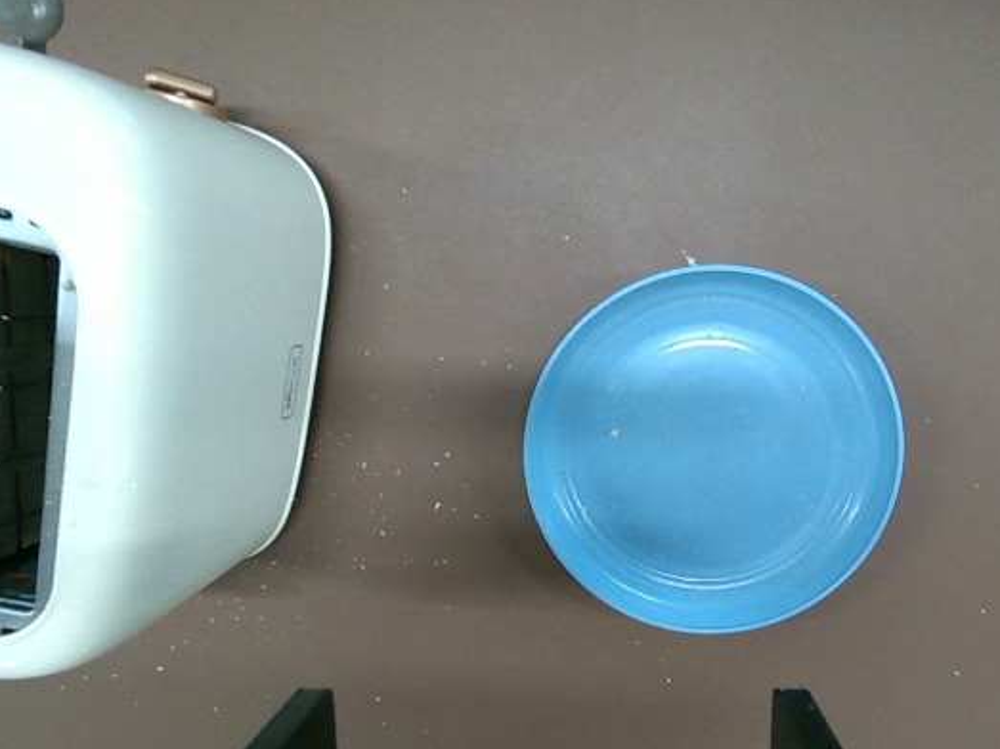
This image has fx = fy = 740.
I'm curious how wide the blue plate located at (x=714, y=434) is. In cm, please. Just the number. 20
between the toaster located at (x=157, y=230) and the blue plate located at (x=714, y=434) which is further from camera blue plate
